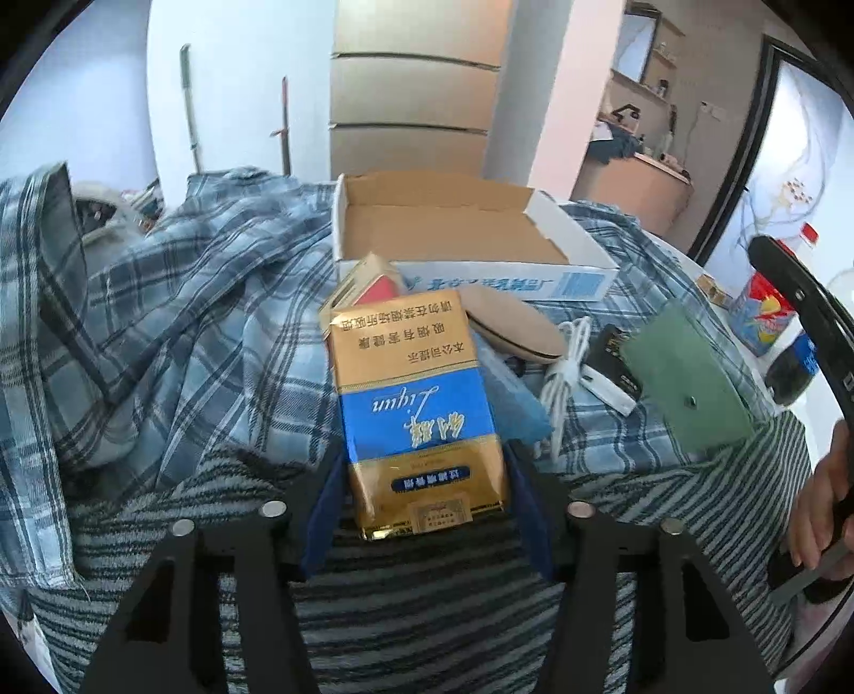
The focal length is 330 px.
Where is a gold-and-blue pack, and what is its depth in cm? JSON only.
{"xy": [419, 430], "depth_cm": 10.8}
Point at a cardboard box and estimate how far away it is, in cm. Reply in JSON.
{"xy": [449, 230], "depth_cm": 32.5}
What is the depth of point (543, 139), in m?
1.008
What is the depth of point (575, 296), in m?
0.268
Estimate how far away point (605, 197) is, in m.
1.240
